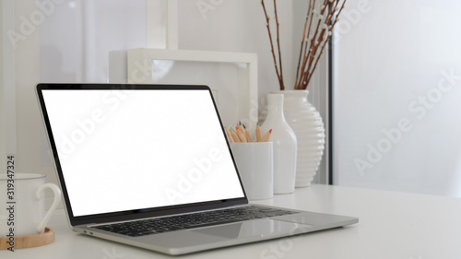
Work out how far the laptop located at (156, 170) is from the camera's viewpoint. In metres, please. Reply in plain English.
I'd estimate 1.23 metres.
